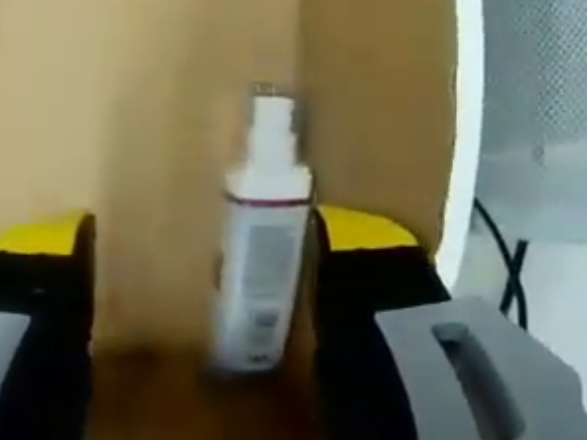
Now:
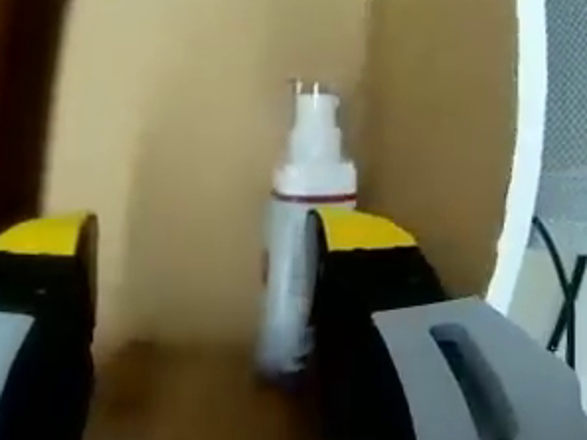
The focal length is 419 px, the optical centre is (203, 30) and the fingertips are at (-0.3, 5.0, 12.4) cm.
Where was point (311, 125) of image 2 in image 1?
[268, 129]
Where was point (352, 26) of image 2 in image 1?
[284, 20]
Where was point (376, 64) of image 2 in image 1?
[308, 58]
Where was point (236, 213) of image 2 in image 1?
[177, 216]
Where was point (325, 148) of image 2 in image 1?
[281, 153]
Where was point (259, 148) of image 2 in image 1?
[196, 150]
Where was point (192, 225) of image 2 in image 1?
[133, 229]
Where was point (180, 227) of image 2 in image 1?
[121, 232]
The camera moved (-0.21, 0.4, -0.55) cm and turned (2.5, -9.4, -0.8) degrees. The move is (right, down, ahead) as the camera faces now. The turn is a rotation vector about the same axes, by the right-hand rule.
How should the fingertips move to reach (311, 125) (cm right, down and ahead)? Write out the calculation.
Match in image 1: (268, 129)
Lens distortion: too large to triangulate
Estimated depth ≈ 13.6 cm
Right of the camera ≈ 3.7 cm
Down from the camera ≈ 3.2 cm
Offset = (right, down, depth) - fingertips = (3.7, 3.2, 13.6) - (-0.3, 5.0, 12.4) = (4.0, -1.8, 1.2) cm
Would closing now pinch that exact spot? no
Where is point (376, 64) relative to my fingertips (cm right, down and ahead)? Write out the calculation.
Match in image 1: (308, 58)
Lens distortion: too large to triangulate
Estimated depth ≈ 15.2 cm
Right of the camera ≈ 6.7 cm
Down from the camera ≈ 1.3 cm
Offset = (right, down, depth) - fingertips = (6.7, 1.3, 15.2) - (-0.3, 5.0, 12.4) = (7.0, -3.7, 2.8) cm
Would closing now pinch that exact spot? no
